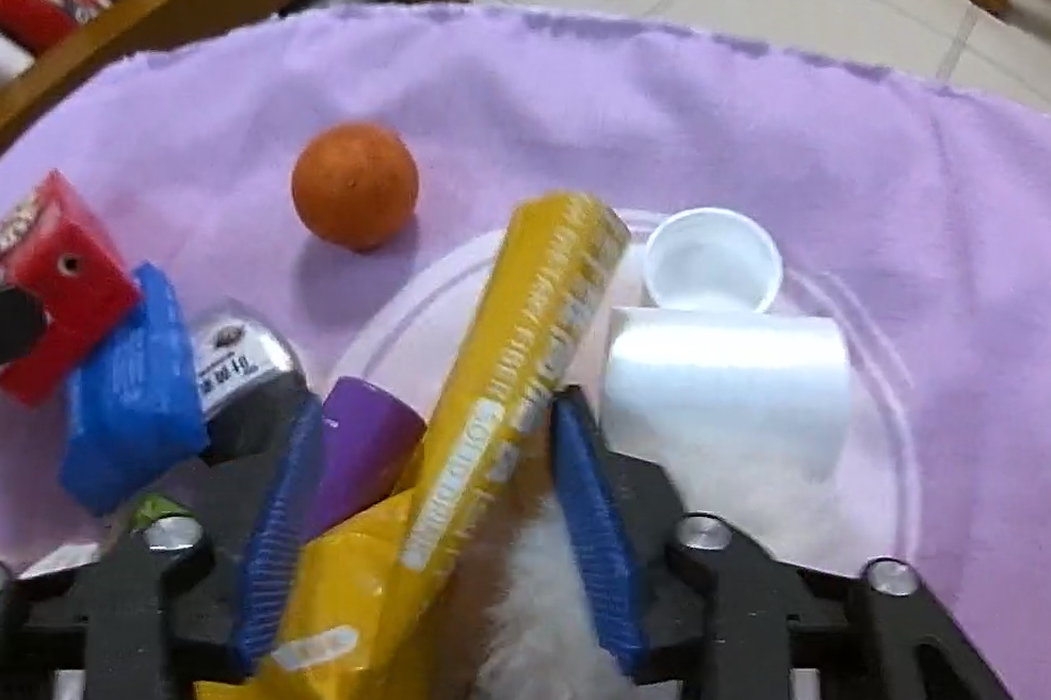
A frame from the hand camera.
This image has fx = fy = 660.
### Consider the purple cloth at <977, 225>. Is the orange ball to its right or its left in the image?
left

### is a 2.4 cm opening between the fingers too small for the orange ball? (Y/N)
Y

